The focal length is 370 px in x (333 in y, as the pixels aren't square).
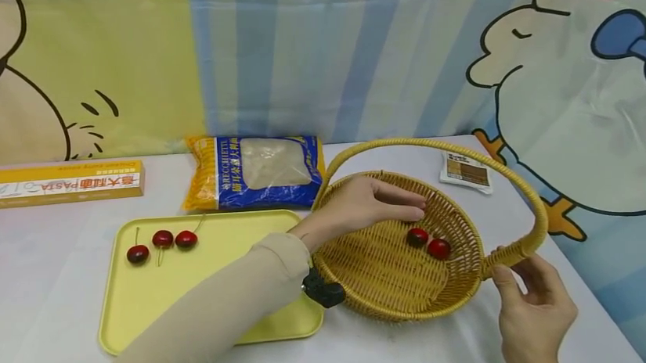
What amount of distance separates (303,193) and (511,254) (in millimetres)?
305

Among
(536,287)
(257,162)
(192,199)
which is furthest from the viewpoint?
(257,162)

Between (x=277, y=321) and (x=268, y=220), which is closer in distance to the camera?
(x=277, y=321)

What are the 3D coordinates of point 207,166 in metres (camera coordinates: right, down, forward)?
(-0.200, -0.029, 0.612)

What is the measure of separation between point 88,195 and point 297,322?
0.408 m

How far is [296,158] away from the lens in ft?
2.186

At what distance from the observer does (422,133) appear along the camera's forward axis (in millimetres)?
822

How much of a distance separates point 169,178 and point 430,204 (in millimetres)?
459

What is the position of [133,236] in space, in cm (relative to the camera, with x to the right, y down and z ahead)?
(-30.2, 10.0, 55.6)

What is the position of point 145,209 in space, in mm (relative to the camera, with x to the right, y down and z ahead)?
(-303, 54, 597)

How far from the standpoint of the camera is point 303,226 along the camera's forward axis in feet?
1.414

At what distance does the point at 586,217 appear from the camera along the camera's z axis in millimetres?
713

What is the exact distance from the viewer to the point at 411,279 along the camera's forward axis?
61.1 cm

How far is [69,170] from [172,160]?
0.177 meters

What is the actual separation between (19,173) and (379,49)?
2.114 feet

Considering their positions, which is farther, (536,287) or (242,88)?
(242,88)

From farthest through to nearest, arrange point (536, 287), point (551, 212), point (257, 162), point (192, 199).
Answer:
point (551, 212)
point (257, 162)
point (192, 199)
point (536, 287)

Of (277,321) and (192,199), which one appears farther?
(192,199)

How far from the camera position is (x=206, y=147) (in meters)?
0.642

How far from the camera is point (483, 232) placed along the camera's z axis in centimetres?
76.9

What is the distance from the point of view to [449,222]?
642mm

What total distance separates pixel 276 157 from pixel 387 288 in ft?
0.981

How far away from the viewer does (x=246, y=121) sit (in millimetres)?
655
